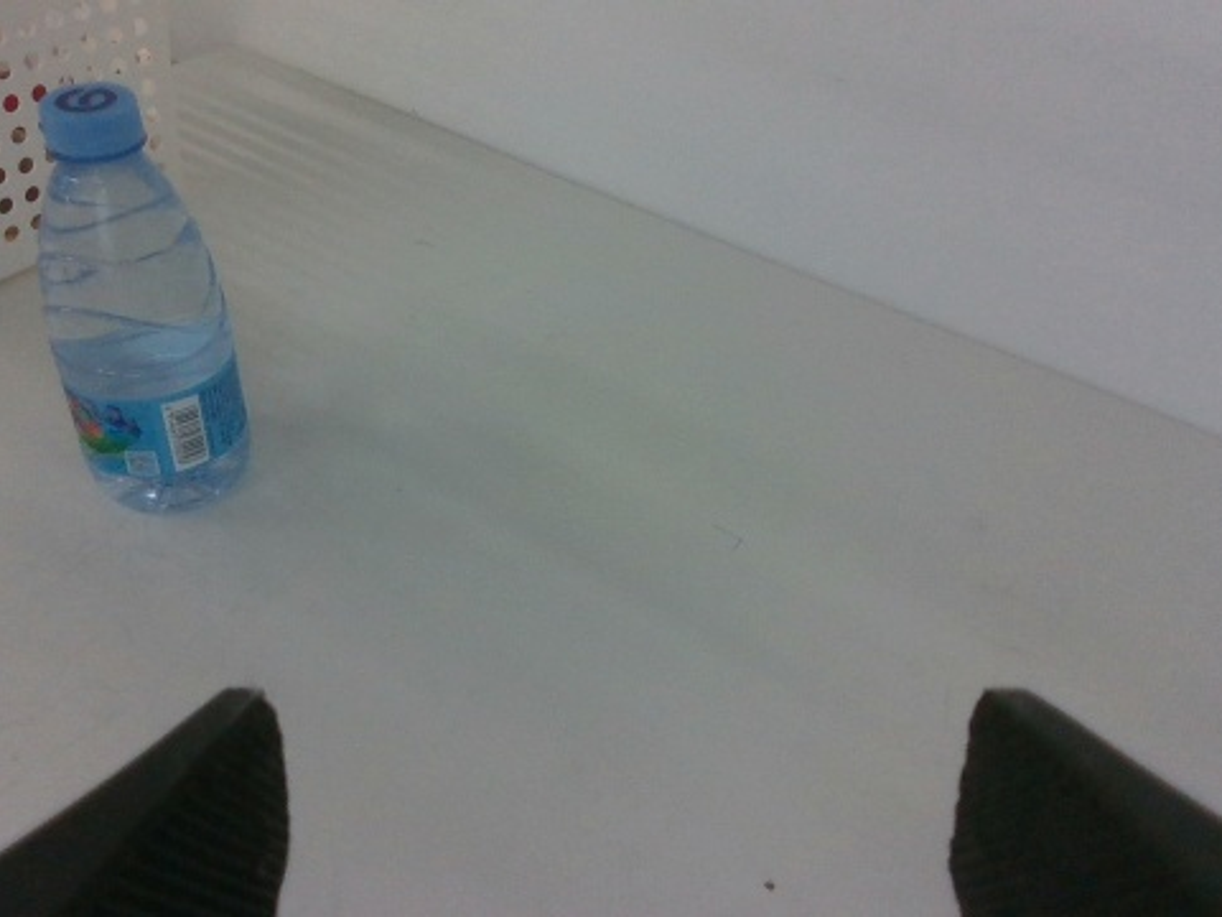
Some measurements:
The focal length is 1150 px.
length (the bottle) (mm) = 166
